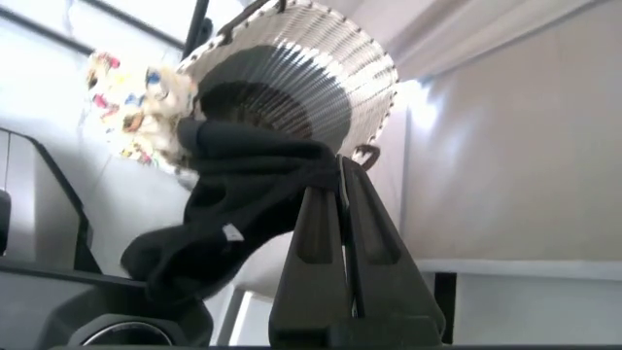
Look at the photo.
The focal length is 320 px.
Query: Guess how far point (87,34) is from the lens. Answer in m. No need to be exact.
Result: 0.80 m
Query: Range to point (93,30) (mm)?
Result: 805 mm
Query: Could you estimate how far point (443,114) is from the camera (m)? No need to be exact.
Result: 1.23 m
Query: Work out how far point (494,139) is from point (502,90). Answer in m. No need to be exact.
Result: 0.18 m
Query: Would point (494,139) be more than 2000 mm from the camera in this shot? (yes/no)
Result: no
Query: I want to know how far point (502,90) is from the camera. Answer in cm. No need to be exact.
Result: 106 cm
